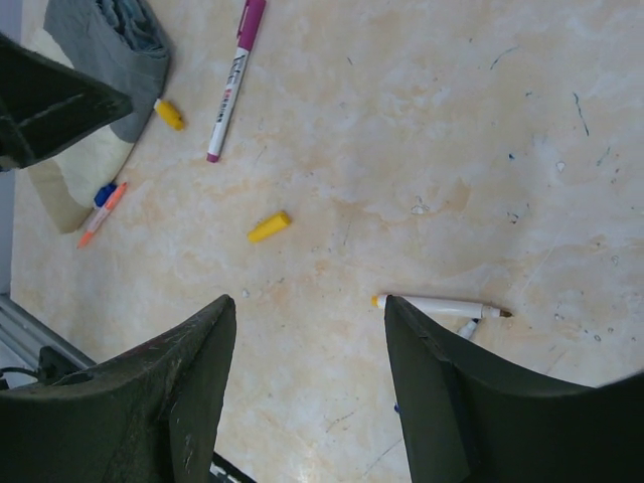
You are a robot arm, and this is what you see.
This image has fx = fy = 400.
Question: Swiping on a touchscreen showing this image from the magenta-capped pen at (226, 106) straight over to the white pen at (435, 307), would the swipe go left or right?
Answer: right

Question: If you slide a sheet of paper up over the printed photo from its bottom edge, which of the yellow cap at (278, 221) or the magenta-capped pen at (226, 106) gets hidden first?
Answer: the yellow cap

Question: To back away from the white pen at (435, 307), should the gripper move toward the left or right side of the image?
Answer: left

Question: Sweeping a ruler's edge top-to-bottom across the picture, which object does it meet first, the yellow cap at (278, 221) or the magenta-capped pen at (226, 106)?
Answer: the magenta-capped pen

